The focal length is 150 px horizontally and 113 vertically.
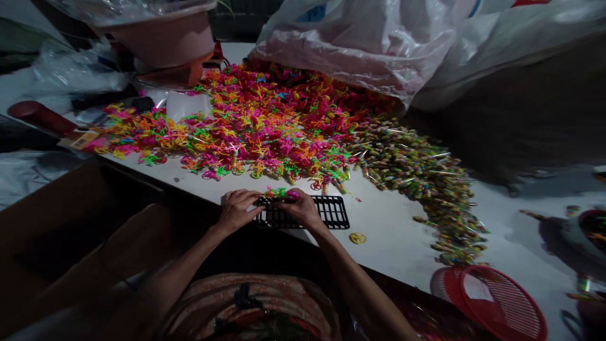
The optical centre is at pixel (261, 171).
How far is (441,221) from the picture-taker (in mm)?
384

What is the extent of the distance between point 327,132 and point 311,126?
0.209 feet

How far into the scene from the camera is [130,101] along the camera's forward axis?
49.4 centimetres

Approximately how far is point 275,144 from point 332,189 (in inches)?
9.17

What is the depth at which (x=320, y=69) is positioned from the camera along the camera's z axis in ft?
1.55

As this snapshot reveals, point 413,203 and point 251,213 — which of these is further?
point 413,203

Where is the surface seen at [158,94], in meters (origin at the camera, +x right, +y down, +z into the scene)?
(-0.365, -0.361, 0.532)

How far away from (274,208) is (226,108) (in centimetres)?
45.0

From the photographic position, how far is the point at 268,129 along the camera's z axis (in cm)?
43.8

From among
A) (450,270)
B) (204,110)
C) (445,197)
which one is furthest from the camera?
(204,110)

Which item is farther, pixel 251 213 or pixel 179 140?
pixel 179 140

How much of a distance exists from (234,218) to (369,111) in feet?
2.04

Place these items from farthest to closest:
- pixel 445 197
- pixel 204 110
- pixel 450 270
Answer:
pixel 204 110 → pixel 445 197 → pixel 450 270

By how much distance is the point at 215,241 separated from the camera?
294mm

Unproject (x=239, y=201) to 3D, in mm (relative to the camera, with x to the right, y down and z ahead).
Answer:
(-48, 86, 325)

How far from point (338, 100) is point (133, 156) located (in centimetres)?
70.0

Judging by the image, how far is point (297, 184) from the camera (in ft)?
1.35

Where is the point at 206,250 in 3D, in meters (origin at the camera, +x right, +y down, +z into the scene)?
(-0.105, 0.198, 0.284)

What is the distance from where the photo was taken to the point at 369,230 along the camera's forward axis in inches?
14.43

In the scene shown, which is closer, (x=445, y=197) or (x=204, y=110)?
(x=445, y=197)

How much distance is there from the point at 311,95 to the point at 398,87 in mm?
234

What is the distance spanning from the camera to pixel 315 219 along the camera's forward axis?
11.21 inches

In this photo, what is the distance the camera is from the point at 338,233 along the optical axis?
0.35 meters
